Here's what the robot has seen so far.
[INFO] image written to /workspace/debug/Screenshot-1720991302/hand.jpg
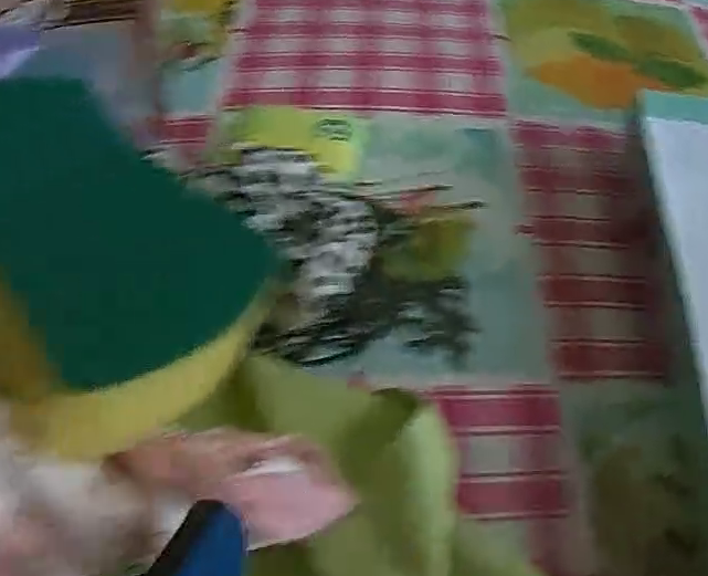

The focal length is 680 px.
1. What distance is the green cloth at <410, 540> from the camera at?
6.3in
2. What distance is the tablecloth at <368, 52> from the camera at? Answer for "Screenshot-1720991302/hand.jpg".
11.8in
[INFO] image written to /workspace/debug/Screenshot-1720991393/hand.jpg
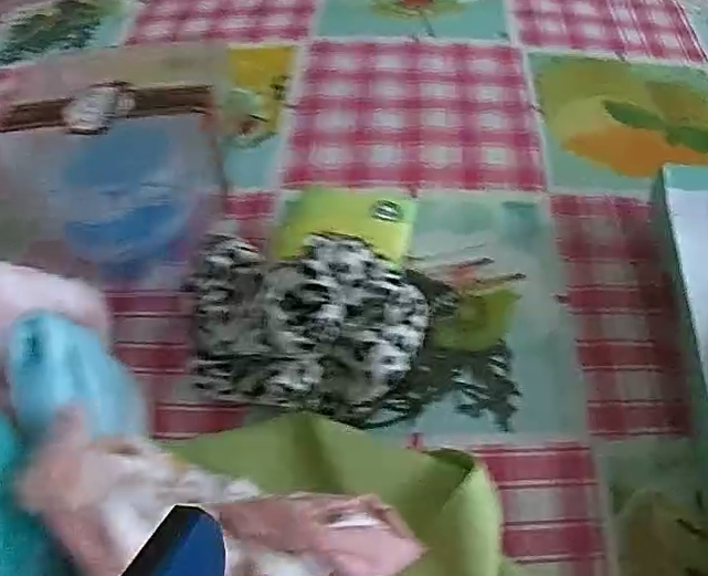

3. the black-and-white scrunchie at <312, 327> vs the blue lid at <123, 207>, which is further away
The blue lid
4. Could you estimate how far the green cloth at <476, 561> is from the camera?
7.2in
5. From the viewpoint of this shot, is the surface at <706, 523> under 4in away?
No
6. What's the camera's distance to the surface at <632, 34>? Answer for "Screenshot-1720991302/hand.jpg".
12.5in
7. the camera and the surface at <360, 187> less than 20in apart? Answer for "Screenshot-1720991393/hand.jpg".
Yes
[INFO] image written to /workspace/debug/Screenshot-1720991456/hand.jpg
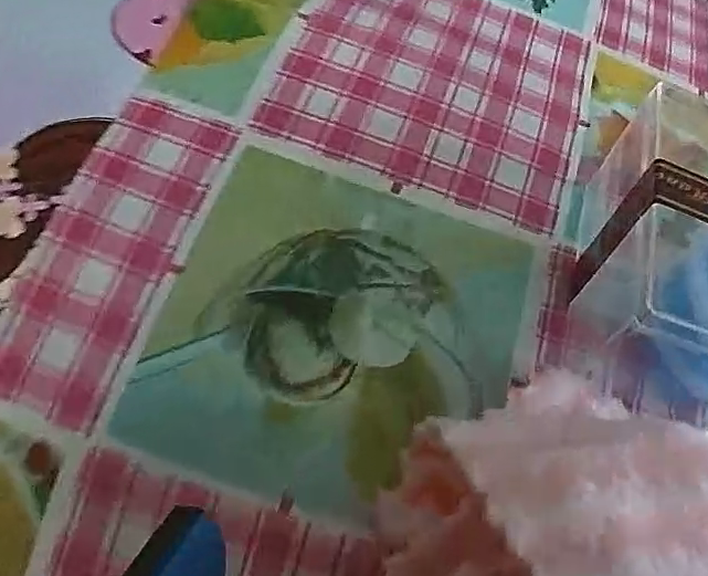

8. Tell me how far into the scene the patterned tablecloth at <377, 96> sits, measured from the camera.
10.3in
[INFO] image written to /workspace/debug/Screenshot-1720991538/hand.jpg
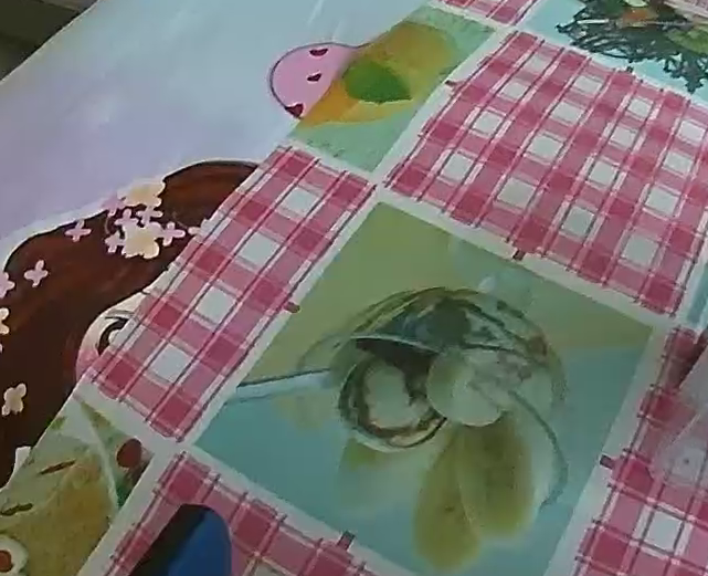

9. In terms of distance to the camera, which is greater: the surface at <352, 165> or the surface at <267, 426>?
The surface at <352, 165>
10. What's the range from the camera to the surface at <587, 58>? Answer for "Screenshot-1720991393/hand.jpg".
14.4in
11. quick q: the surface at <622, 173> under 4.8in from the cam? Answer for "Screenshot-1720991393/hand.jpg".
No
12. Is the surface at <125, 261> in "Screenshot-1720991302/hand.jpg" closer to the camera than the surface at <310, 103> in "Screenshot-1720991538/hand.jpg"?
Yes
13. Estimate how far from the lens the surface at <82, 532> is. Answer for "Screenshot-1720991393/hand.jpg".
5.2in
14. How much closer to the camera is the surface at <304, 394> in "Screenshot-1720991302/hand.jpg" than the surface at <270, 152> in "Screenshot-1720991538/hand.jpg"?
3.5in
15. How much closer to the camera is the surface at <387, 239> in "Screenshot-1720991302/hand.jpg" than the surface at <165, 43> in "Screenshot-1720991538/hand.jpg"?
3.5in
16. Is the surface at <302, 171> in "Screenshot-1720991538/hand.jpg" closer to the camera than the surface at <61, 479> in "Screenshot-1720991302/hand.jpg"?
No
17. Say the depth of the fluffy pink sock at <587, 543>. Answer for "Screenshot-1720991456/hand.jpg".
4.4in
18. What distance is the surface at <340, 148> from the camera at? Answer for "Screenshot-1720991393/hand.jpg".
12.7in
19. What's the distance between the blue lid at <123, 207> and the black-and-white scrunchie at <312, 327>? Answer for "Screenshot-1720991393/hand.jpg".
3.7in
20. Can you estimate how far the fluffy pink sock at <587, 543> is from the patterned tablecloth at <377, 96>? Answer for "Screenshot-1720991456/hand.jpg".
7.7in
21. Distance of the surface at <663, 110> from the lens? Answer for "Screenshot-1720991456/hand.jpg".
7.7in
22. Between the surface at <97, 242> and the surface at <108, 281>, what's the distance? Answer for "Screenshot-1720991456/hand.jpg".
0.6in
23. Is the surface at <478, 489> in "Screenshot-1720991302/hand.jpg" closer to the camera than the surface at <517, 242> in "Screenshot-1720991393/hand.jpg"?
Yes
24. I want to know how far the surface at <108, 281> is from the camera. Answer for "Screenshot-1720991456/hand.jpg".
8.4in
